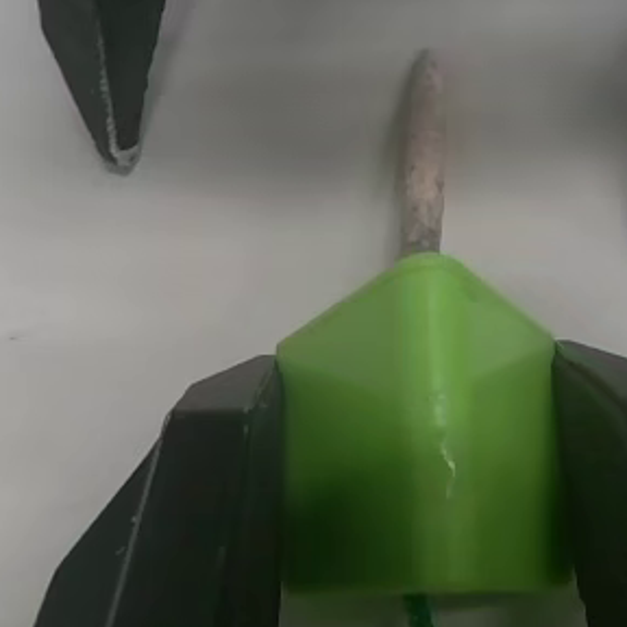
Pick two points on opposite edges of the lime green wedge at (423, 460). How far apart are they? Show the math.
True size ≈ 3.2 cm
Edges: (416, 256), (429, 595)
Size in the image = √((429 − 416)² + (595 − 256)²) = 339 px
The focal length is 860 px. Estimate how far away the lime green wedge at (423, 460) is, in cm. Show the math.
Distance from the camera = focal length × true size ÷ size in the image = 860 × 3.2 ÷ 339 = 8.1 cm
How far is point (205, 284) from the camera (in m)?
0.108
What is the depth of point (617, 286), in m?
0.107
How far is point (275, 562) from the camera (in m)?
0.081
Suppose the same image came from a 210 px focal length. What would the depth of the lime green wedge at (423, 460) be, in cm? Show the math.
Distance from the camera = focal length × true size ÷ size in the image = 210 × 3.2 ÷ 339 = 2.0 cm
